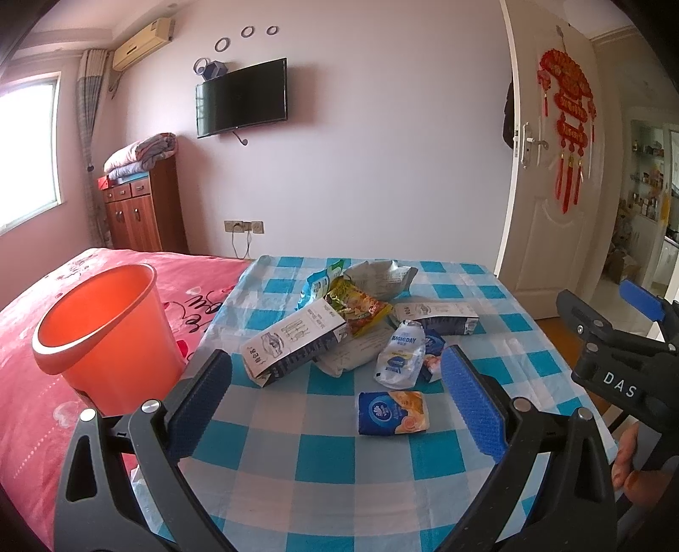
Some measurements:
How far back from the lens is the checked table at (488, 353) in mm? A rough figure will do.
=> 342
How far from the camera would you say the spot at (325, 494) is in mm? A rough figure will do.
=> 179
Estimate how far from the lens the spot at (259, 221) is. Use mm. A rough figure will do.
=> 1779
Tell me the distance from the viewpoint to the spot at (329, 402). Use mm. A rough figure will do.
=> 279
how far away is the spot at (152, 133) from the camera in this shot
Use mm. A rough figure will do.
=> 1599
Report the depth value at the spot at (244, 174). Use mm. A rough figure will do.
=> 1638
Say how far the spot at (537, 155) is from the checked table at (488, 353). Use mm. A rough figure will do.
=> 1103
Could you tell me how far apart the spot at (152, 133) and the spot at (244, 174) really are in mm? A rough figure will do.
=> 1119
